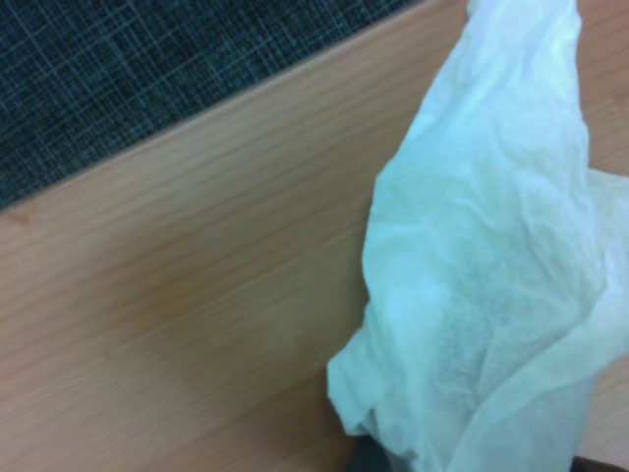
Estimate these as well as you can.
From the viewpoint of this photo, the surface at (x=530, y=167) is 4.5 inches away.
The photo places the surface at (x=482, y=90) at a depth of 4.6 inches.
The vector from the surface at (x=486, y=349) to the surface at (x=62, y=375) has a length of 3.3 inches.
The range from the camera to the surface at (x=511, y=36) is 4.6 inches.
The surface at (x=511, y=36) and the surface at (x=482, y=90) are 0.5 inches apart.
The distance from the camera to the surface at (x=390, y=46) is 4.6 inches.
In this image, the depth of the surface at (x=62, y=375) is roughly 4.7 inches.
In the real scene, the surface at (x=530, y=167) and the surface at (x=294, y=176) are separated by 1.8 inches, point to point.
